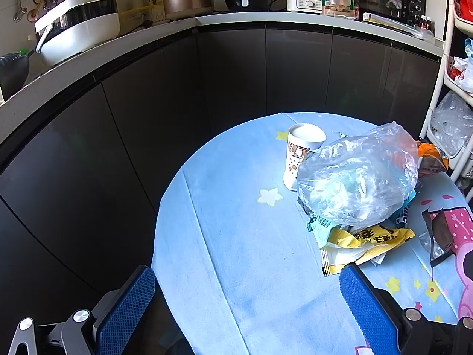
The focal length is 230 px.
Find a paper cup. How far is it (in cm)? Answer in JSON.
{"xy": [306, 137], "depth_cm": 30.9}
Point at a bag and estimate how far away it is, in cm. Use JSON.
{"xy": [358, 180], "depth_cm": 20.3}
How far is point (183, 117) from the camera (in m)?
0.88
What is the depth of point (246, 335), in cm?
21.1
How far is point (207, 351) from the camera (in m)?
0.20
